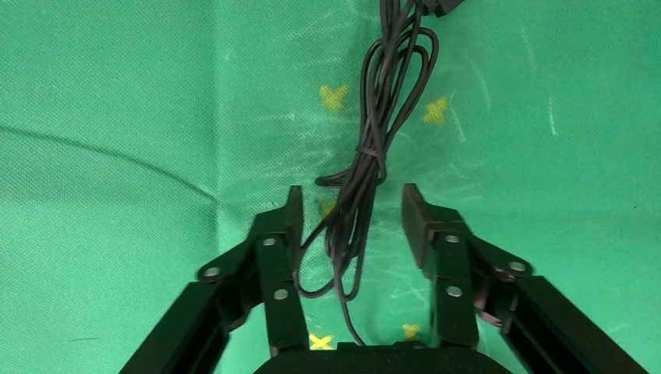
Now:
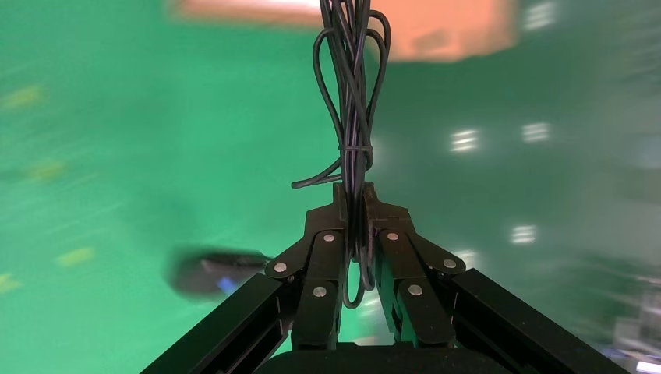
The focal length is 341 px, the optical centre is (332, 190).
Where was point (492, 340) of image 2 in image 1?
on the gripper
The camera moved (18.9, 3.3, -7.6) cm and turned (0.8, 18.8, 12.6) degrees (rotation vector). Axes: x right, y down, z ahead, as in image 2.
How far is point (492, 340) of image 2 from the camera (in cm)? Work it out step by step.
Match in image 1: it moves with the camera, so can't triangulate
Depth by eye ≈ 8.7 cm
